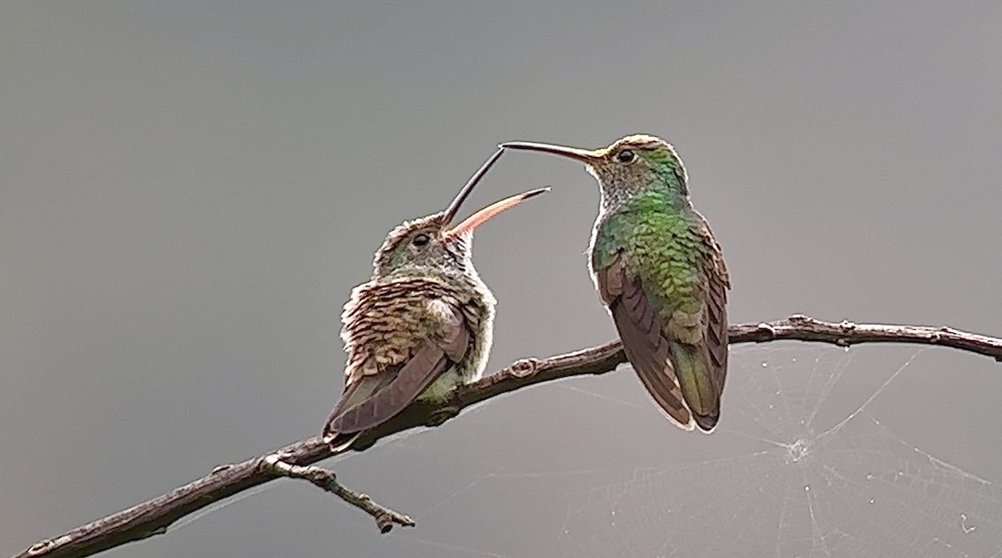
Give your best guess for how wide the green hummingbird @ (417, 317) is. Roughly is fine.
Around 4 cm
